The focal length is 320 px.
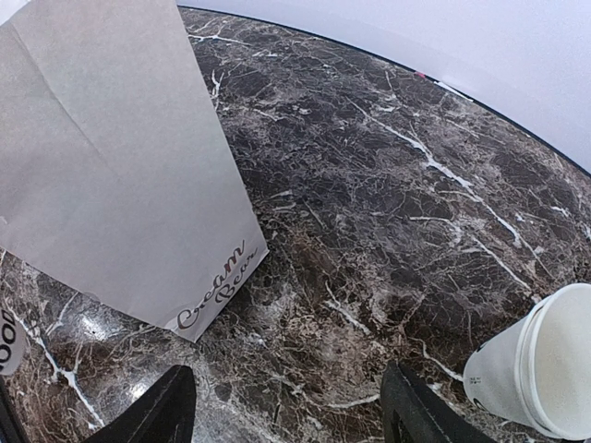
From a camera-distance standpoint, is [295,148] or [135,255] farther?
[295,148]

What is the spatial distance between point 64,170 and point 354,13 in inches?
19.64

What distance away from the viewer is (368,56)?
1.433 ft

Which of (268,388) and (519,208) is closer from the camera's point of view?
(268,388)

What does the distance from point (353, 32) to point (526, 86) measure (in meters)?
0.294

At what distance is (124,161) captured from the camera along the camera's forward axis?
4.79 inches

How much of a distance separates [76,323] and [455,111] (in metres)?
0.531

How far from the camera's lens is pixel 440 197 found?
0.304 metres

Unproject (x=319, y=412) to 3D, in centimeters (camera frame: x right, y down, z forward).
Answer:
(2.7, 15.4, 22.4)

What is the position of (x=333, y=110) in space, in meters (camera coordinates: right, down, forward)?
(0.060, -0.143, 0.384)

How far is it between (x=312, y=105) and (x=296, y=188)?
134 mm

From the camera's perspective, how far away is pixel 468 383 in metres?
0.203

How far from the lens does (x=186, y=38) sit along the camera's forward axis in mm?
112

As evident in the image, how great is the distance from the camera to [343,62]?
0.436 meters

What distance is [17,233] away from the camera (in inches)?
3.58

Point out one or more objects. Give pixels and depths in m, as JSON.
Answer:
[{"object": "lidless white cup", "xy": [539, 365], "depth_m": 0.112}]

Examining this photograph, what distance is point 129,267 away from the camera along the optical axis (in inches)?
6.09
